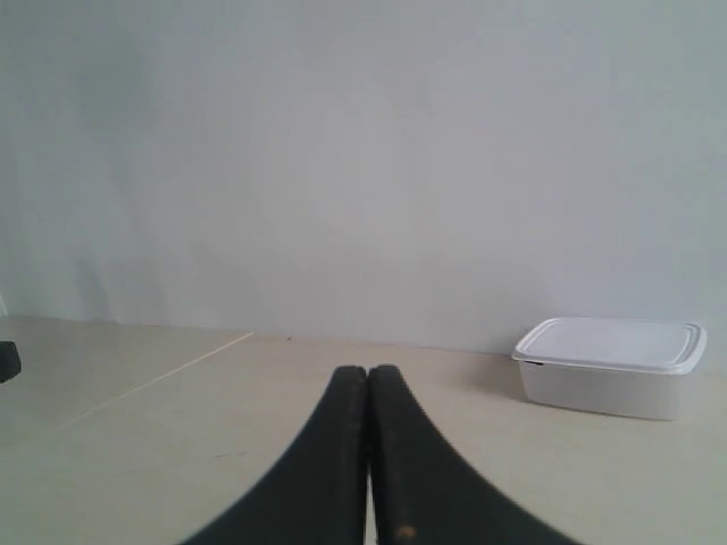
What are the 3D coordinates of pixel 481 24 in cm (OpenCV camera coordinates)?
(14.8, -28.1, 69.9)

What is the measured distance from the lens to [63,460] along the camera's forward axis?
744 millimetres

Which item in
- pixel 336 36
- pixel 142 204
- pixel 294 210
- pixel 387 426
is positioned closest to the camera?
pixel 387 426

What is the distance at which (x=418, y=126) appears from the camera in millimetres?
789

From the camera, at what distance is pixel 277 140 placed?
0.93m

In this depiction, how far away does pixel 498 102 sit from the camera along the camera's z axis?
719mm

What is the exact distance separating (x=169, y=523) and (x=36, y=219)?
3.567 ft

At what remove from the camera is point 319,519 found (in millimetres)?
65

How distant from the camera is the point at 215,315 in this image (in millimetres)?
1172

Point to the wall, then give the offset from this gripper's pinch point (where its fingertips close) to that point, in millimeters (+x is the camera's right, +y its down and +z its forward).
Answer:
(341,158), offset (-34, -179, 754)

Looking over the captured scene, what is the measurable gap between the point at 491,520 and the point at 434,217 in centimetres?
76.8

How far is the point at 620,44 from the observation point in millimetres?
623

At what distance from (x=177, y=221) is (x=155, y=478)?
23.00 inches

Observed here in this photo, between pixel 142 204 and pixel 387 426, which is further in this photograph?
pixel 142 204

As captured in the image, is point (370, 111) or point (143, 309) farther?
point (143, 309)

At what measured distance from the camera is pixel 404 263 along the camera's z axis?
879mm

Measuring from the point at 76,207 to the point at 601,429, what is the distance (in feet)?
3.85

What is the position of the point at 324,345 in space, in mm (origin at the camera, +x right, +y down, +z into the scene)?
(-67, 170, 1002)
